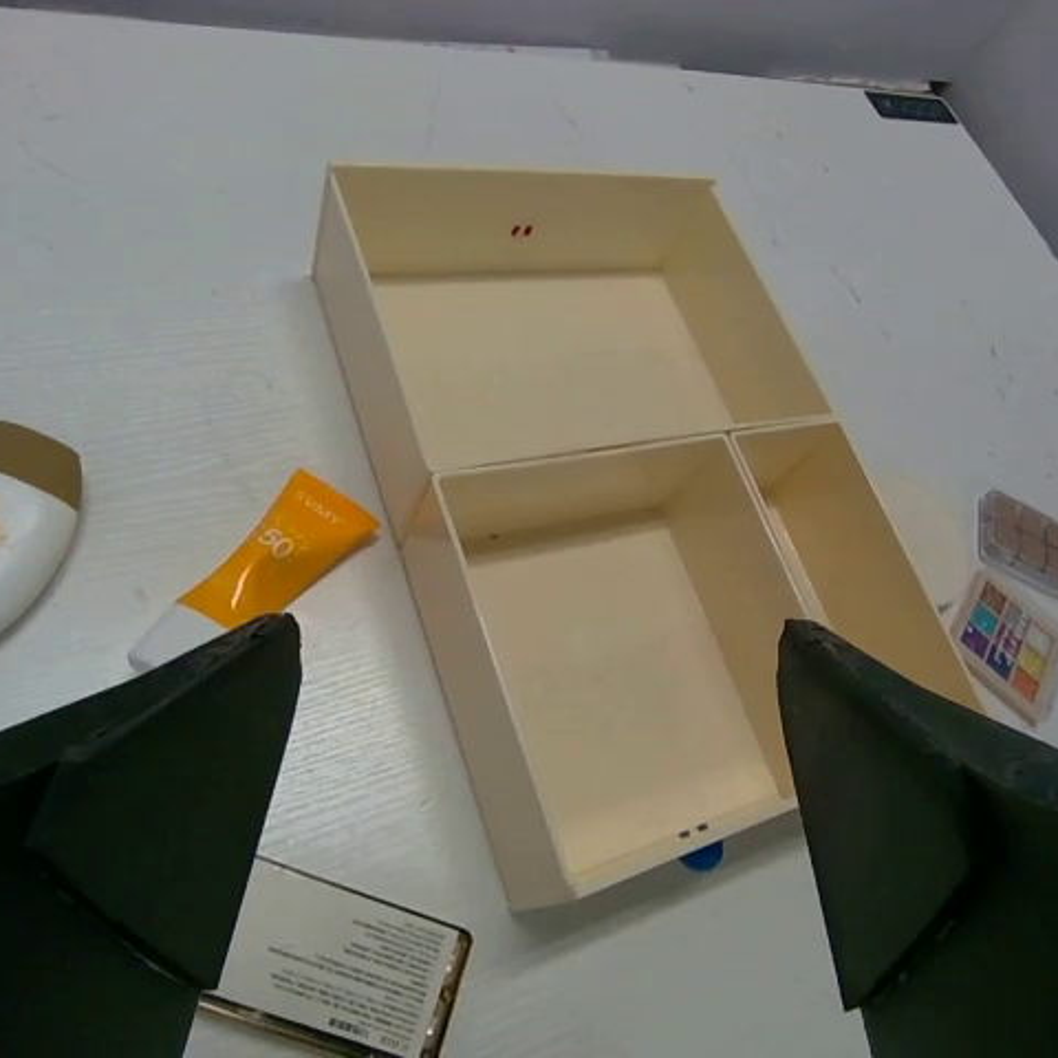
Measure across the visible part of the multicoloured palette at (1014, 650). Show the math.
Actual span ≈ 7.5 cm
Edges: (960, 608), (1057, 684)
Apparent span = √((1057 − 960)² + (684 − 608)²) = 123 px
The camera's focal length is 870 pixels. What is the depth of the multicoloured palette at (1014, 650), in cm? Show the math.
Depth = focal length × actual span / apparent span = 870 × 7.5 / 123 = 53.0 cm
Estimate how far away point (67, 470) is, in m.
0.348
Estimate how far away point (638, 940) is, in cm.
36.3
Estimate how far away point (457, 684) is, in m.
0.357
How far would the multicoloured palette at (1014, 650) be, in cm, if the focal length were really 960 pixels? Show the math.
Depth = focal length × actual span / apparent span = 960 × 7.5 / 123 = 58.5 cm
